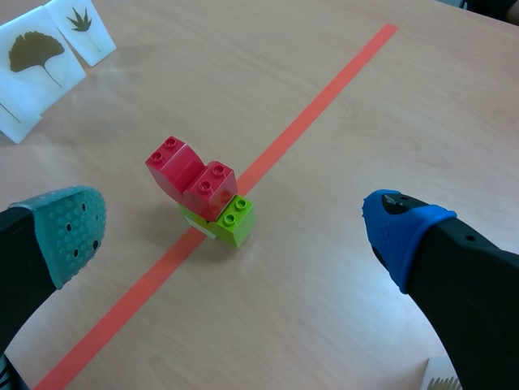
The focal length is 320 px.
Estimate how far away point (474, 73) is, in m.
0.41
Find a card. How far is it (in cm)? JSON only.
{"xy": [76, 18], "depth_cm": 40.1}
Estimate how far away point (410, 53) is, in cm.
43.5
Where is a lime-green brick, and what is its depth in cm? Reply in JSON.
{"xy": [235, 223], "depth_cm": 25.9}
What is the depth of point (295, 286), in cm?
29.0
